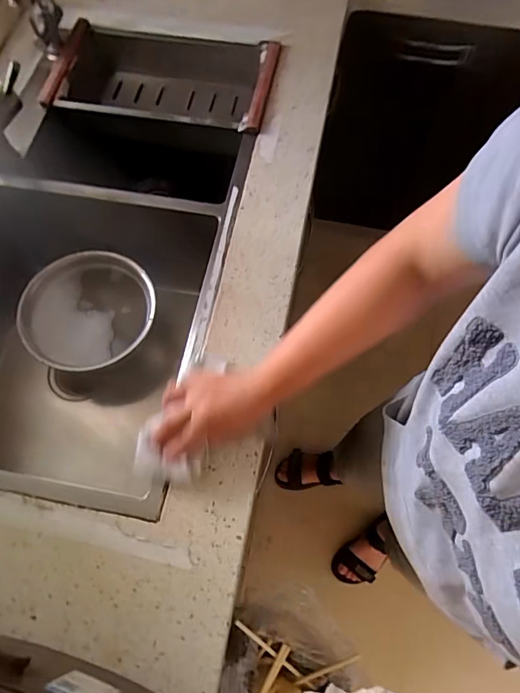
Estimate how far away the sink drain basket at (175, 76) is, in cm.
82.5
